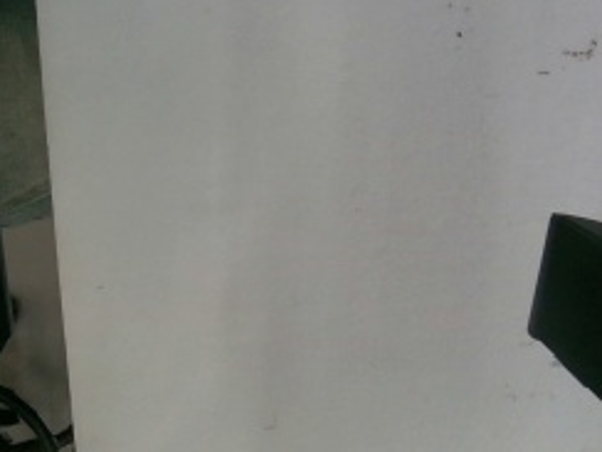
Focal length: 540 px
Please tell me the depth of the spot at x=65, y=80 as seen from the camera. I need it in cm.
Approximately 23 cm.

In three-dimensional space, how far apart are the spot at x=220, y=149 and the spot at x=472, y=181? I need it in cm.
Approximately 12 cm.

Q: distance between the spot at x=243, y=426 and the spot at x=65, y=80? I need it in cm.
Approximately 19 cm.

